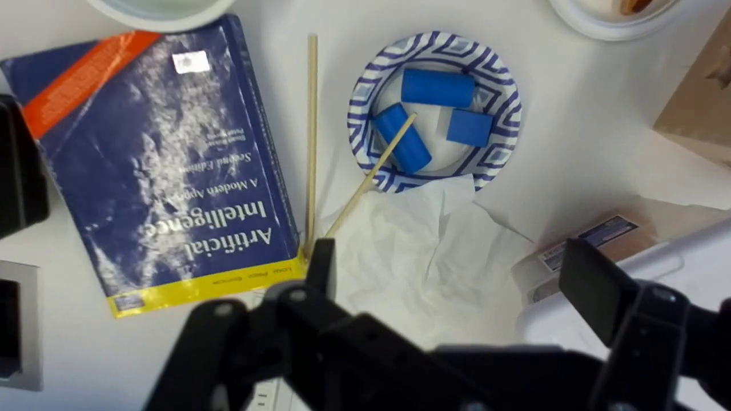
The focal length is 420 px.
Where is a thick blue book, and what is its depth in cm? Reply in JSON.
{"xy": [172, 172], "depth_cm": 36.0}
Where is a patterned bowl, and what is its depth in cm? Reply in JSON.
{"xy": [360, 108], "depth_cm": 36.0}
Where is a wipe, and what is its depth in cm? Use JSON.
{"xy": [422, 256], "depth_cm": 44.8}
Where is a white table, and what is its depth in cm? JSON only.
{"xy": [548, 125], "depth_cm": 40.7}
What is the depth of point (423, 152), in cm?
38.3
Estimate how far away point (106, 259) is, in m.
0.379
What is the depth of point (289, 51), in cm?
37.8
